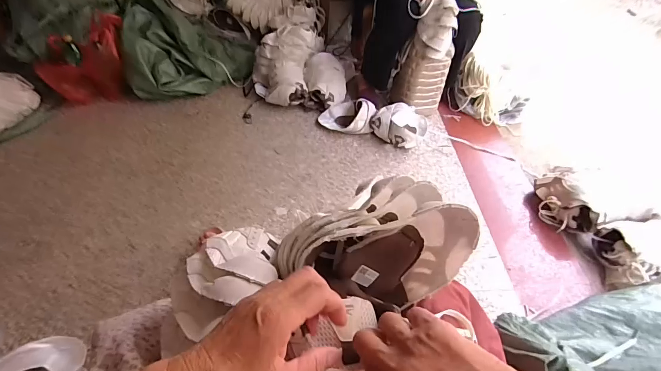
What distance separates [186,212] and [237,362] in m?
0.903

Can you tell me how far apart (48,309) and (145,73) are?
933 mm

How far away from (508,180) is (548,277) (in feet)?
1.317

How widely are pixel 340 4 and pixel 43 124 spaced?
1.401 m

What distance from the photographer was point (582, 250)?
3.502 feet

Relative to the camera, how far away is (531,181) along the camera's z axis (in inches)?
48.95

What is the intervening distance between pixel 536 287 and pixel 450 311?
26.89 inches

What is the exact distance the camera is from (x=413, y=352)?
0.252 meters

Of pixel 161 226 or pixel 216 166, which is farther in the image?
pixel 216 166

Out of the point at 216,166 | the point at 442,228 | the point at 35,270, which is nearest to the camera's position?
the point at 442,228

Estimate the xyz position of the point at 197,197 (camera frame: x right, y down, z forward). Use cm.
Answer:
(-41.1, 3.8, 112.0)

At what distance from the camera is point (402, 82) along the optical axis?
1428mm

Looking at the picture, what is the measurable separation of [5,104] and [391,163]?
135.1 cm

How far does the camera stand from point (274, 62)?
1.472 m

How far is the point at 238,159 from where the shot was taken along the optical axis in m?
1.277

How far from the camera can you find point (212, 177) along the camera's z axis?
1191 millimetres

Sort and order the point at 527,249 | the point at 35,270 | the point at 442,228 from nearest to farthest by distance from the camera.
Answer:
1. the point at 442,228
2. the point at 35,270
3. the point at 527,249

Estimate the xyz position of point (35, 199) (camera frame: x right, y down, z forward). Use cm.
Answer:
(-87.6, 4.3, 108.6)

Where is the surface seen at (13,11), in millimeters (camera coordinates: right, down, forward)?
(-1202, -662, 1392)

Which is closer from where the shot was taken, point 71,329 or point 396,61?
point 71,329

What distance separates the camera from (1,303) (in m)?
0.853

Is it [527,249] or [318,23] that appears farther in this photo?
[318,23]

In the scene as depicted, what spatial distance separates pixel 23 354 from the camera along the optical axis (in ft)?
2.249
